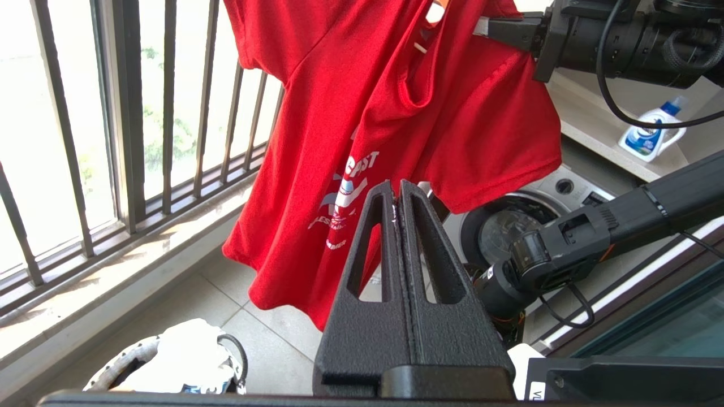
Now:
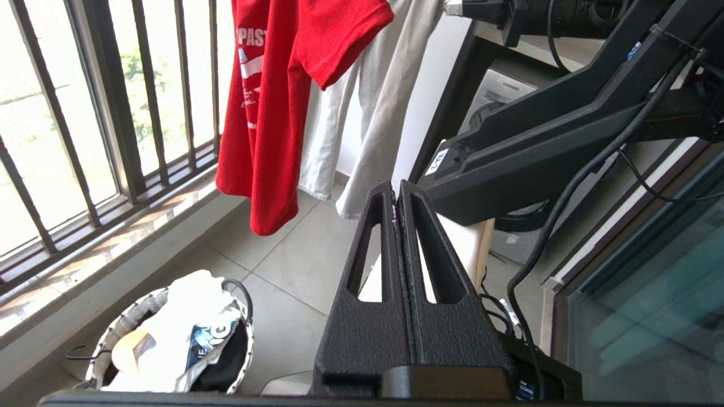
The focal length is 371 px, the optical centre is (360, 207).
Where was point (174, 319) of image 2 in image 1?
[164, 374]
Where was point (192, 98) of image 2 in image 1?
[207, 129]
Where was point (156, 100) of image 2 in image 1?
[171, 133]
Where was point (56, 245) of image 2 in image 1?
[43, 276]
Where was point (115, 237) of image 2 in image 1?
[107, 267]
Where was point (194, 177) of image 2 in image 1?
[196, 206]
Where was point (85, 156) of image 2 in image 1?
[88, 185]
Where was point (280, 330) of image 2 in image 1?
[266, 376]
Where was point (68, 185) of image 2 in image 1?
[66, 215]
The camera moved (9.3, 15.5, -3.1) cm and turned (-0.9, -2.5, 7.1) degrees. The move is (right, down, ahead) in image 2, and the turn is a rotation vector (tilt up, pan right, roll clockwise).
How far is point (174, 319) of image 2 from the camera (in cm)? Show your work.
Same point in image 1: (164, 374)
Lens distortion: small
Corrected for the turn = (164, 374) rotated by (0.9, 2.5, -7.1) degrees = (206, 385)
Disparity in y = 385 - 319 = 66 px
Pixels from centre = 385 - 207 = 178 px
Depth = (focal length × move down - pixels from centre × move ahead) / disparity = (371 × 15.5 - 178 × (-3.1)) / 66 = (5750.5 - (-551.8)) / 66 = 6302.3 / 66 = 95.5 cm
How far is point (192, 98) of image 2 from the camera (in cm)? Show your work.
Same point in image 1: (207, 129)
Lens distortion: small
Corrected for the turn = (207, 129) rotated by (0.9, 2.5, -7.1) degrees = (217, 143)
Disparity in y = 143 - 98 = 45 px
Pixels from centre = 143 - 207 = -64 px
Depth = (focal length × move down - pixels from centre × move ahead) / disparity = (371 × 15.5 - (-64) × (-3.1)) / 45 = (5750.5 - 198.4) / 45 = 5552.1 / 45 = 123.4 cm
